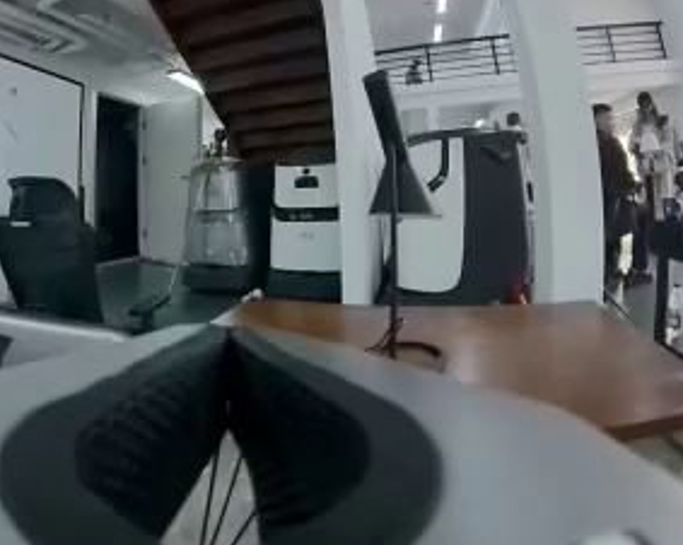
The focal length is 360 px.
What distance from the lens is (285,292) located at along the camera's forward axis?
2536mm

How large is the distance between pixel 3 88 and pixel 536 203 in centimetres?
232.1

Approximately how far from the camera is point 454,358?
80.7 centimetres

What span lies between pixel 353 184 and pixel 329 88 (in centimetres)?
148.6

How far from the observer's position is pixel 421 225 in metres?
1.930

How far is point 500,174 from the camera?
178.1 centimetres

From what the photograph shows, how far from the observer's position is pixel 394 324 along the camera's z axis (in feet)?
2.166

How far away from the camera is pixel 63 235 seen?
0.986m

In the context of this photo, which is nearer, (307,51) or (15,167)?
(15,167)

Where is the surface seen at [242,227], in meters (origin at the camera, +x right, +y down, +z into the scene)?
(-0.745, -0.321, 2.743)

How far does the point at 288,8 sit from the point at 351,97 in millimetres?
1171

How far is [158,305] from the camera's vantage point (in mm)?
1409

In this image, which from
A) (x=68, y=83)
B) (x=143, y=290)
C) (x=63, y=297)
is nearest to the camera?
(x=63, y=297)

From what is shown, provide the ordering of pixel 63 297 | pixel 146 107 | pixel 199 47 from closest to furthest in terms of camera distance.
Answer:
pixel 63 297 → pixel 199 47 → pixel 146 107

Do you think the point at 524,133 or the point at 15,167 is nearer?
the point at 15,167

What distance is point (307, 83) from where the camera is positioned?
277.1cm

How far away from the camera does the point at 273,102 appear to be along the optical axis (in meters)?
2.884

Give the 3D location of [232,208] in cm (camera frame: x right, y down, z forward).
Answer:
(-82.4, -47.0, 272.1)

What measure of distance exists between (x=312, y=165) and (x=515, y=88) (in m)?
5.000

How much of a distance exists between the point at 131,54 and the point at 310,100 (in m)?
2.046

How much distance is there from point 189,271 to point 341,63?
2.088 m

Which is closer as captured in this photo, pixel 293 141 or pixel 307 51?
pixel 307 51

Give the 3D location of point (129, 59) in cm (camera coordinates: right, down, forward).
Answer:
(-222.6, -221.2, 297.5)
